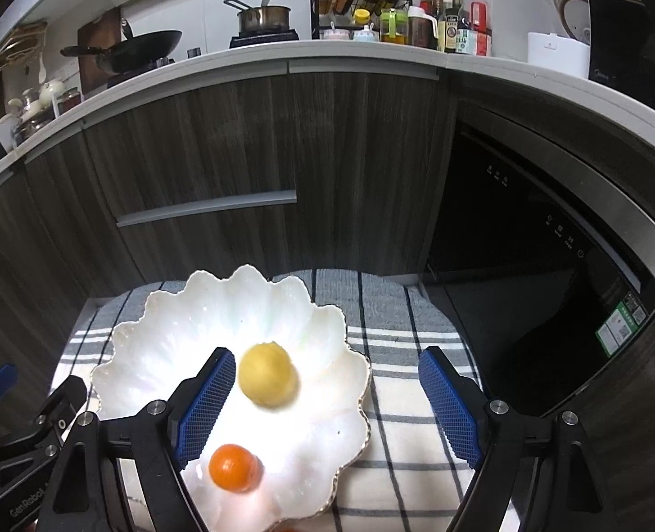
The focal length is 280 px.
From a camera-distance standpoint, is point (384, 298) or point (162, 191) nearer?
point (384, 298)

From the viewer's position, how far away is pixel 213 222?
29.04 inches

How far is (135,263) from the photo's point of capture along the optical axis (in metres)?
0.80

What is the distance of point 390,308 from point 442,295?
1.624 feet

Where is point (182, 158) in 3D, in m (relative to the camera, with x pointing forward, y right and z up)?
(0.605, -0.372, 0.279)

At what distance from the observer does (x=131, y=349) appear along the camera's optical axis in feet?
0.82

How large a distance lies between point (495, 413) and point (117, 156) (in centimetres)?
86.3

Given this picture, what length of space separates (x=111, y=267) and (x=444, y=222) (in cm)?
112.2

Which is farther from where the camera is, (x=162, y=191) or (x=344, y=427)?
(x=162, y=191)

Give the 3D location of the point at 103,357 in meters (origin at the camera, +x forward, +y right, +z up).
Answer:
(0.282, -0.319, -0.127)

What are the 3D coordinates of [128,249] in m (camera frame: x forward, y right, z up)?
(0.751, -0.661, 0.062)

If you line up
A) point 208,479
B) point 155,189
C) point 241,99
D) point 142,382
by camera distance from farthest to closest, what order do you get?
point 155,189 > point 241,99 > point 142,382 > point 208,479

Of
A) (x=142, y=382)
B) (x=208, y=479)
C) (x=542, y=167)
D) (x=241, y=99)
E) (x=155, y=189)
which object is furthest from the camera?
(x=155, y=189)

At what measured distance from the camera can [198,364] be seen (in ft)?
0.93

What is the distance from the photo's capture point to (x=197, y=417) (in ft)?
0.24

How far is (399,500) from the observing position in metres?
0.18

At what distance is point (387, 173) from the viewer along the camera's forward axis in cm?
69.9

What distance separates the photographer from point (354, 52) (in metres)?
0.47

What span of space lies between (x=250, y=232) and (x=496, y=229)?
2.087 ft

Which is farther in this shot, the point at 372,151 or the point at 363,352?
the point at 372,151

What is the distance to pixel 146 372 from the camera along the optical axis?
0.831 feet

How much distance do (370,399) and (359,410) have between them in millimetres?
71

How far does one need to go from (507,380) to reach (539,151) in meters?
0.45
